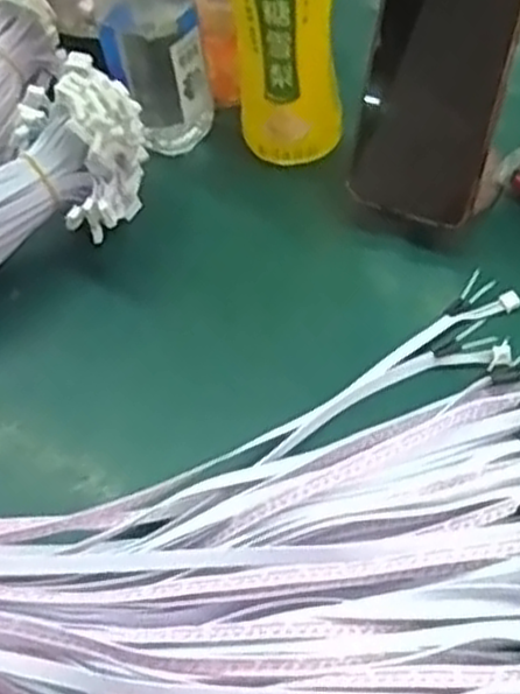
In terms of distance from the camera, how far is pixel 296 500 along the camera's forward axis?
359 mm

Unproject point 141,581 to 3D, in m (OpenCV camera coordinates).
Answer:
(-0.048, 0.095, 0.352)

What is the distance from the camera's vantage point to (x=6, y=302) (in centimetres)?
50.8

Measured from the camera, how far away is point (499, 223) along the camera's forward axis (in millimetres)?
500

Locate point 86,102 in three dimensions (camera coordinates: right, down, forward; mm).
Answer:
(-92, -131, 479)

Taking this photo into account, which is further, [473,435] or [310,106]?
[310,106]

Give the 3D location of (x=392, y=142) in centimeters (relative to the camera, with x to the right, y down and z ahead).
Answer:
(7.2, -11.1, 47.9)

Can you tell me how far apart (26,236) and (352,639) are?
0.975ft

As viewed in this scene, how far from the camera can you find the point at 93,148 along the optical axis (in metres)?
0.478

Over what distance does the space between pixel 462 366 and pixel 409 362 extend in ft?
0.085

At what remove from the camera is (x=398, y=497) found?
36.5 centimetres

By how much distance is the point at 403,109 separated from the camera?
47.1 centimetres

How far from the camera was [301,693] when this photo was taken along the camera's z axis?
1.026 feet

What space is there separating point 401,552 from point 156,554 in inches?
3.96

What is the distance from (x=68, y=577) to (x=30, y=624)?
2.8cm

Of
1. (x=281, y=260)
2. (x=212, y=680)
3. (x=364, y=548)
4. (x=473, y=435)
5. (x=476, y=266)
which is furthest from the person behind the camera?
(x=281, y=260)

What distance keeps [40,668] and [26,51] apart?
42.9cm

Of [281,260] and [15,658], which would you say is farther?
[281,260]

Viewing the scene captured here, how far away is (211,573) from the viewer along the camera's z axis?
1.153 ft

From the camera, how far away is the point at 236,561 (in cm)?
35.3

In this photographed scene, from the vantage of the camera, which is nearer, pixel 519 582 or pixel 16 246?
pixel 519 582

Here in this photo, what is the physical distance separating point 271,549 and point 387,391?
112mm

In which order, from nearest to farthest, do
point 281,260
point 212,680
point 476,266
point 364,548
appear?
point 212,680, point 364,548, point 476,266, point 281,260
